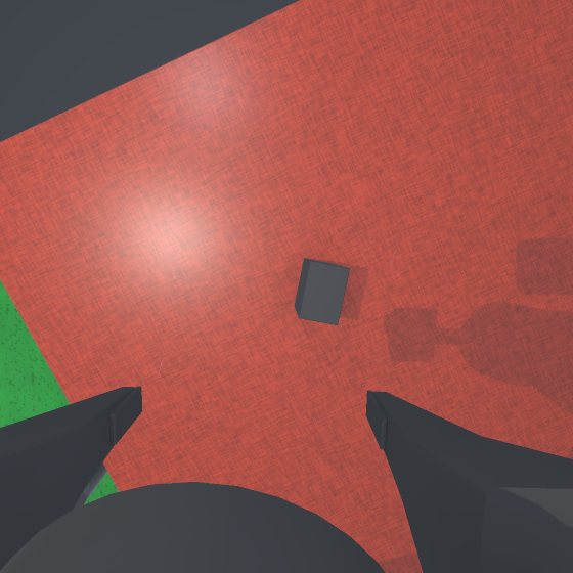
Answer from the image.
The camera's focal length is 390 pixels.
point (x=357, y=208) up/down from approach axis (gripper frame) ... Up: 88 mm
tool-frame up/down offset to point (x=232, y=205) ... Up: 92 mm
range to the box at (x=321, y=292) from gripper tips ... 300 mm
